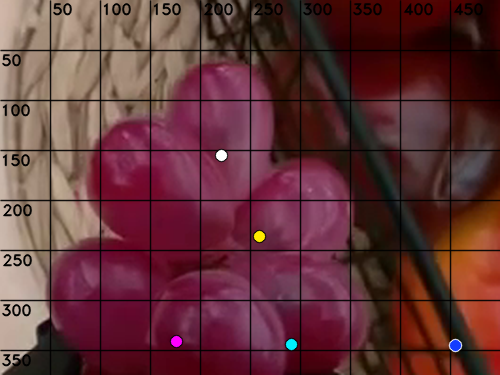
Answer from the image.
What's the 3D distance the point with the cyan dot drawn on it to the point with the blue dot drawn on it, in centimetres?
about 8.2 centimetres
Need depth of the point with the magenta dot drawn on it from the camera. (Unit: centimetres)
about 7.5 centimetres
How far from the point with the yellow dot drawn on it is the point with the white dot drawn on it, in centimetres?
about 1.3 centimetres
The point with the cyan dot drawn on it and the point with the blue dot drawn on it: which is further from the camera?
the point with the blue dot drawn on it
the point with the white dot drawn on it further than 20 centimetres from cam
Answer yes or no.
no
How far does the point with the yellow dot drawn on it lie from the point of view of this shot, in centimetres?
about 9.3 centimetres
